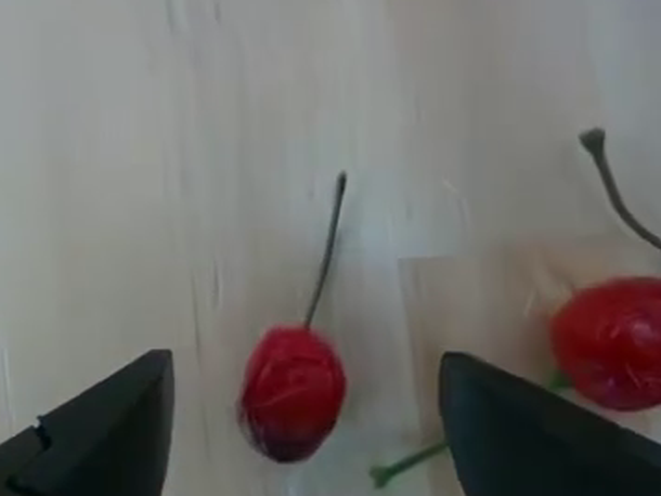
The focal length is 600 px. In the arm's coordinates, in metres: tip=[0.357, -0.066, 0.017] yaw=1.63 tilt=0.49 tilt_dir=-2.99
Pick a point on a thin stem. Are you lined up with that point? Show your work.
Thin stem: at (342, 181)
Going straight down, the gripper lands at: (309, 376)
Gap right in the image ≈ 0.007 m
Gap up in the image ≈ 0.038 m
Image right, in the arm's axes = (cos(yaw), sin(yaw)) = (cos(1.63), sin(1.63)) = (-0.059, 0.998)
Image up, in the arm's axes = (-sin(yaw), cos(yaw)) = (-0.998, -0.059)
Move = gap right * image right + gap up * image up = 0.007 * (-0.059, 0.998) + 0.038 * (-0.998, -0.059) = (-0.038, 0.005) m
Target = tip + move = (0.357, -0.066) + (-0.038, 0.005) = (0.319, -0.061) m
Distance to move = sqrt((-0.038)^2 + 0.005^2) = 0.038 m
Lined up (within 0.02 m)? 0.038 >= 0.02, so no
